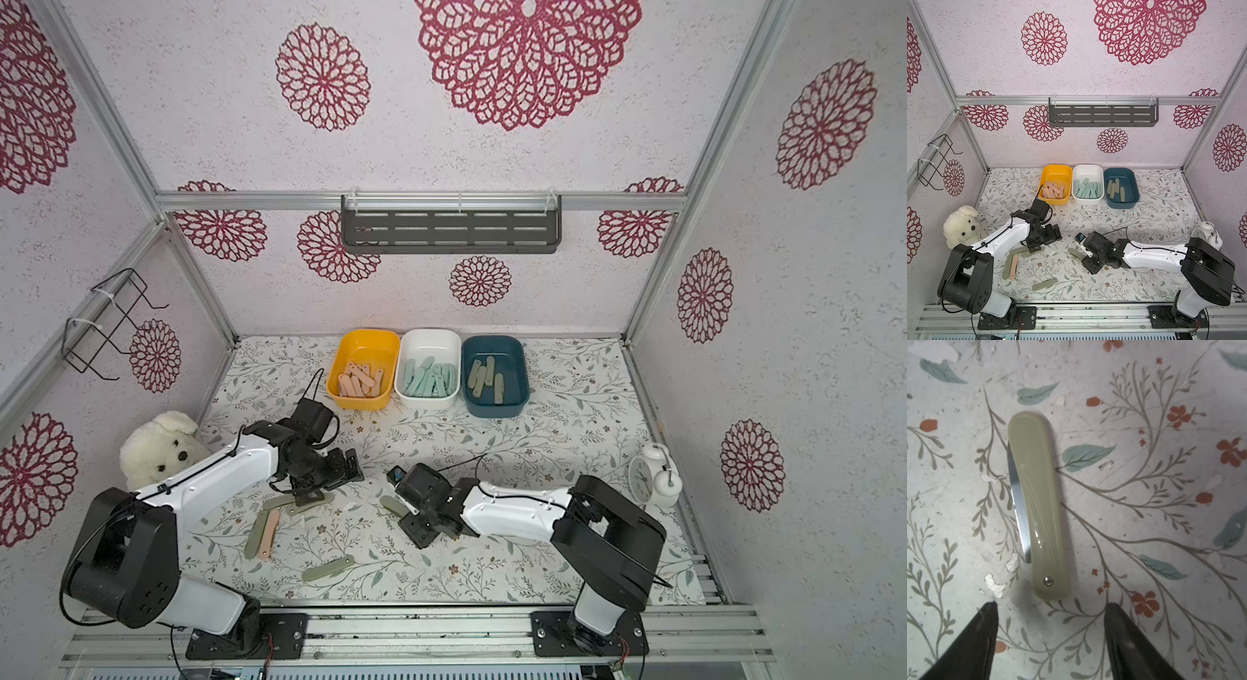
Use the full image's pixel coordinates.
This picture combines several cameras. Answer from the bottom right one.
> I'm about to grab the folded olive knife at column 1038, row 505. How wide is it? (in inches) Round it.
1
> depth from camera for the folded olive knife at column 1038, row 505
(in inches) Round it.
4
